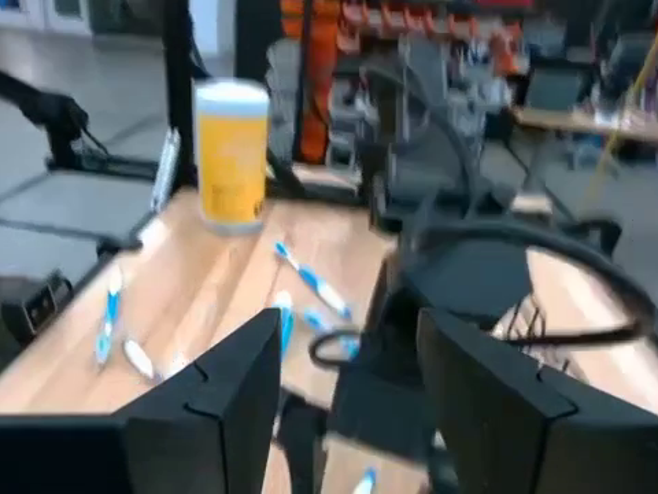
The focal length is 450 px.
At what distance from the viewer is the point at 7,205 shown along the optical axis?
7.555 feet

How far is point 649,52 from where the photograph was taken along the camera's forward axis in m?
2.637

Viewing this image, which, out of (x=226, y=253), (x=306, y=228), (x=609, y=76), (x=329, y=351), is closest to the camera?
(x=329, y=351)

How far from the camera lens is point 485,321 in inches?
8.10

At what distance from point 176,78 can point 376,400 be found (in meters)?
0.694

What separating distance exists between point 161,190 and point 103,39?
5.503 m

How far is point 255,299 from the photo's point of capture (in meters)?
0.560

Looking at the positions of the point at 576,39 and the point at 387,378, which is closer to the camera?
the point at 387,378

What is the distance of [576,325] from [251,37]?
3697 mm

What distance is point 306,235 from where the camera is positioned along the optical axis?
0.726 metres

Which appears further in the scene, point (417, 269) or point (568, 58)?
point (568, 58)

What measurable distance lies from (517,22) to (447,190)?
226.7 cm

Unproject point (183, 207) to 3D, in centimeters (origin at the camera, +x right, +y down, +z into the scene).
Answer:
(-25.6, -6.8, 76.1)

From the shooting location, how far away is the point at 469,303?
20.5 cm

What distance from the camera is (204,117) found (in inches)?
24.66

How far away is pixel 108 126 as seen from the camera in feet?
10.363

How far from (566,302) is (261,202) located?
481mm

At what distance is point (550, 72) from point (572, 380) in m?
2.422

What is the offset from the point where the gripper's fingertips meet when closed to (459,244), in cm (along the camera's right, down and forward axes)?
(5.7, -2.0, 10.4)

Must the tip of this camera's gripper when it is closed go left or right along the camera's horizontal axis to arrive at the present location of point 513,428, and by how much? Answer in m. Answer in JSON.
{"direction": "right", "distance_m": 0.022}

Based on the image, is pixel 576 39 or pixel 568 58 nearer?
pixel 568 58

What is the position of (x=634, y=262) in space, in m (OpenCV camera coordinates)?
(1.800, 0.093, 2.690)

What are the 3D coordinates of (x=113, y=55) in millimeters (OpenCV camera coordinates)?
(-2442, -2161, 4858)

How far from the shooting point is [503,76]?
7.216 feet

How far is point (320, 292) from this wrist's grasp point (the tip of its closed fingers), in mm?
477

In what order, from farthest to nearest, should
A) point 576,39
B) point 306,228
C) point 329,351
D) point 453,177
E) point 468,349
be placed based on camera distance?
point 576,39, point 306,228, point 329,351, point 453,177, point 468,349

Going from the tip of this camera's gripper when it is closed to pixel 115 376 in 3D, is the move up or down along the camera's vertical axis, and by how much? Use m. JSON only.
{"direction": "down", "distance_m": 0.109}
